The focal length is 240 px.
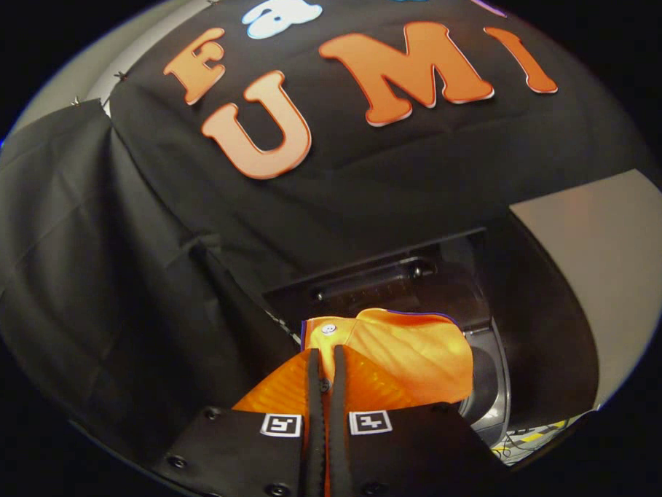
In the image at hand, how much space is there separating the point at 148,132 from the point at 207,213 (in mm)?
472

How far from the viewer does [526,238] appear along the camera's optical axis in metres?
0.256

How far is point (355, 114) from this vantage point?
50.4cm

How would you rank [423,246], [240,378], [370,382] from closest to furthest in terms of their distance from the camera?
[370,382]
[423,246]
[240,378]

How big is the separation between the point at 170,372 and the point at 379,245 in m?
0.841

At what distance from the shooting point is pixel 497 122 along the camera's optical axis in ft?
1.410

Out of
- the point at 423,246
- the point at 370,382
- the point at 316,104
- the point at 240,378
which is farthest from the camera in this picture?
the point at 240,378

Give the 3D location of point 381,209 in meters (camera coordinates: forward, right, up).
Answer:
(0.674, 0.148, 0.130)

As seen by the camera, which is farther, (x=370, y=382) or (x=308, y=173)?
(x=308, y=173)

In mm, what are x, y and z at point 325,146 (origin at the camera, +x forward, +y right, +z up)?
(576, -12, 309)

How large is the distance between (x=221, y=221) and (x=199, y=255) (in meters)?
0.155

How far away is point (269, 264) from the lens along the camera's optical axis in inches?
34.23

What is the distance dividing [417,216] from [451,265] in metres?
0.381

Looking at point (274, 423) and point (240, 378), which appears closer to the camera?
point (274, 423)

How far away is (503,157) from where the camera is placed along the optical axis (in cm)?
48.8

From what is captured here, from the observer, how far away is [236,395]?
2.213ft

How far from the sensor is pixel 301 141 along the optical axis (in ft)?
1.883

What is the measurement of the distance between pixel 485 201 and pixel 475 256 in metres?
0.407

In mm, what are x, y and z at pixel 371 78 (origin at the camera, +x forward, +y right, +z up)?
(429, 101, 474)

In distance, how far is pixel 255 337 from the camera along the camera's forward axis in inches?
32.36

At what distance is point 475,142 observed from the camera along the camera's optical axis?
19.15 inches

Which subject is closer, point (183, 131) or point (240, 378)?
point (183, 131)

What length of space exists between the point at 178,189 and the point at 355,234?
63.5 centimetres
